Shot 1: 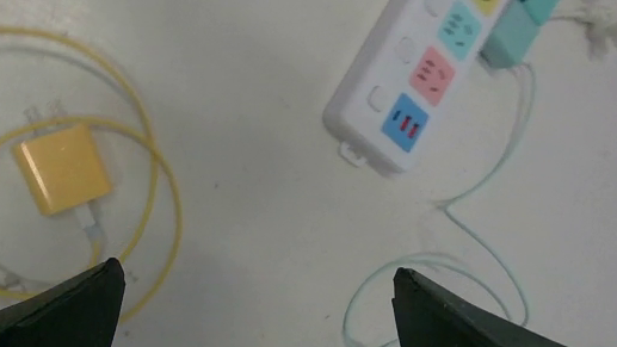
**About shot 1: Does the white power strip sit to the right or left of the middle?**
right

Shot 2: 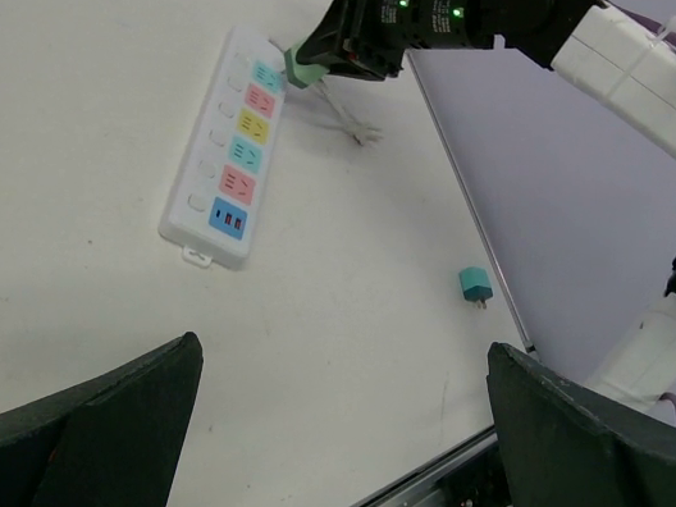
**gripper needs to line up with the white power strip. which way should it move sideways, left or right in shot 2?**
left

